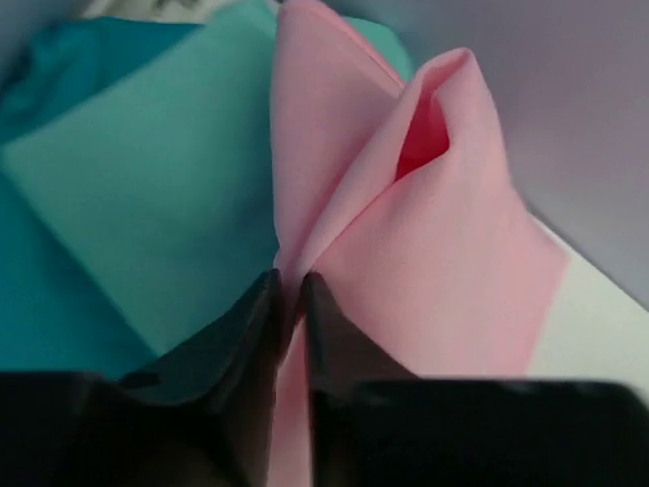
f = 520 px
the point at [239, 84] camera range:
234mm.
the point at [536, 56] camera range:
226mm.
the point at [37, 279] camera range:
226mm.
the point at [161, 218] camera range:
221mm.
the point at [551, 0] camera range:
193mm.
